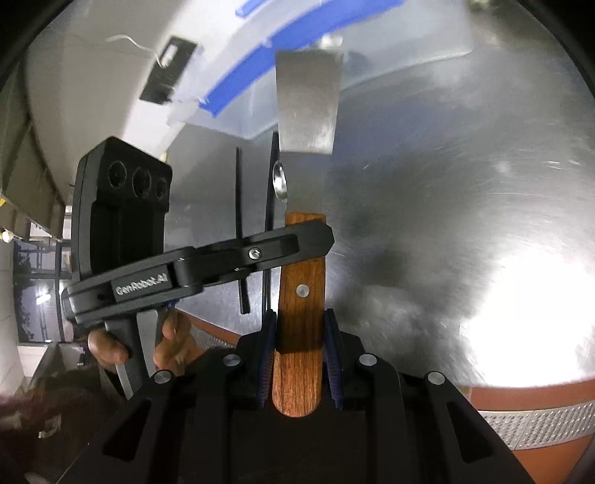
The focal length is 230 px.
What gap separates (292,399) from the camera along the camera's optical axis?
104 mm

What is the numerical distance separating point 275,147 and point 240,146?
0.338 feet

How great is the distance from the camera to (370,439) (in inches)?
1.80

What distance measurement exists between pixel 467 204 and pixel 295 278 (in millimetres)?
176

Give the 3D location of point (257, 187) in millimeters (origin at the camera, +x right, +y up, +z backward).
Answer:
(-62, 105, -351)

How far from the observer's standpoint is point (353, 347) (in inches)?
3.60

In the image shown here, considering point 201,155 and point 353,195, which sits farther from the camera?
point 201,155

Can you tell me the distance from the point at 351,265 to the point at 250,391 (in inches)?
7.71

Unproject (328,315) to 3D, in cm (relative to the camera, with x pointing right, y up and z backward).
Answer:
(1.6, -3.2, -11.4)

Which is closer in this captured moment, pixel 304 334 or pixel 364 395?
pixel 364 395

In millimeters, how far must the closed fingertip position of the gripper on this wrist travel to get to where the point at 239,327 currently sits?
268

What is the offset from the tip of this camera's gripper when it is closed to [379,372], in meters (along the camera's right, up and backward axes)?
(0.029, -0.006, 0.058)

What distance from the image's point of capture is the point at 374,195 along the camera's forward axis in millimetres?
230

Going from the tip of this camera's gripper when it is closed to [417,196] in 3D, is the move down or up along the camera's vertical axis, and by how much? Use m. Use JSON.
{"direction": "up", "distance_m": 0.093}

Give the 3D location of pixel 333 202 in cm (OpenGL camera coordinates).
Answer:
(4.3, 6.0, -26.3)

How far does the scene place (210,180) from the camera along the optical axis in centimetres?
45.1

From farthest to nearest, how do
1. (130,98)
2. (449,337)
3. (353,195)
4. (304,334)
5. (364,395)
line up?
(130,98)
(353,195)
(449,337)
(304,334)
(364,395)

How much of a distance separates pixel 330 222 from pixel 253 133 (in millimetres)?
233

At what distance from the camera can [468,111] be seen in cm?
15.5

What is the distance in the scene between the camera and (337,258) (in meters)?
0.26

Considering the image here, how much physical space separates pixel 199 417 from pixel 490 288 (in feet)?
0.73

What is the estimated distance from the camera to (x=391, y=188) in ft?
0.71

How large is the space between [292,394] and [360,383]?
5.0cm

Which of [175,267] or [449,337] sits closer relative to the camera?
[175,267]

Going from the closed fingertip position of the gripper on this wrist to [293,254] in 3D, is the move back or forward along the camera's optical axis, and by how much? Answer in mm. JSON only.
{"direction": "back", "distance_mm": 30}

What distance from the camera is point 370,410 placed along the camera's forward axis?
0.06 meters

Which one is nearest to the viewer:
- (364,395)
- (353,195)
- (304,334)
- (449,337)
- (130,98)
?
(364,395)
